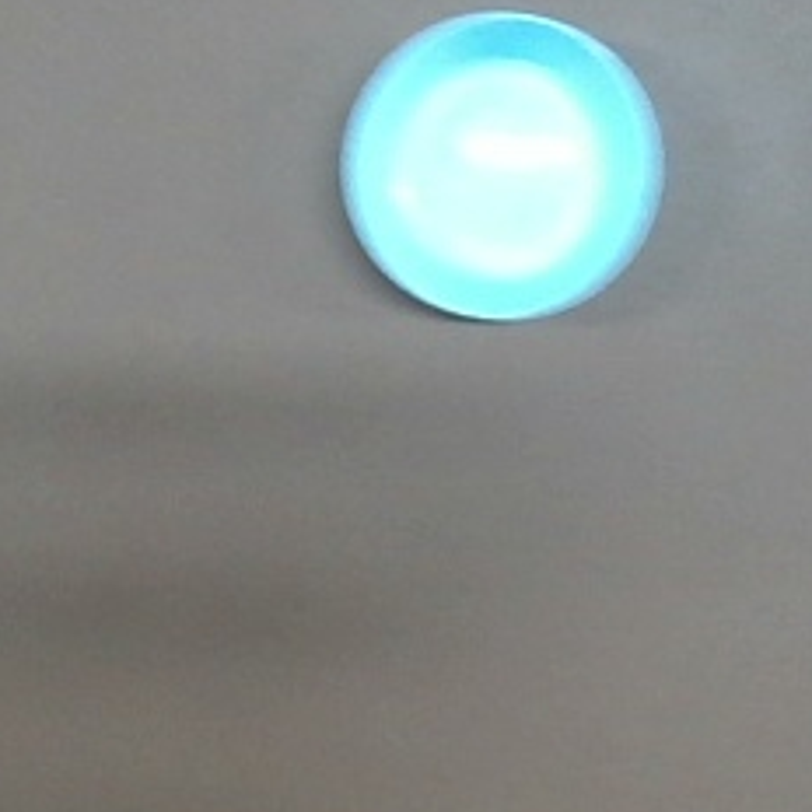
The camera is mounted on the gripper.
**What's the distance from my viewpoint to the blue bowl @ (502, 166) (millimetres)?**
~576mm

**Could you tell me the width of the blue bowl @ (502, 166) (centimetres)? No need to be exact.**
~13cm

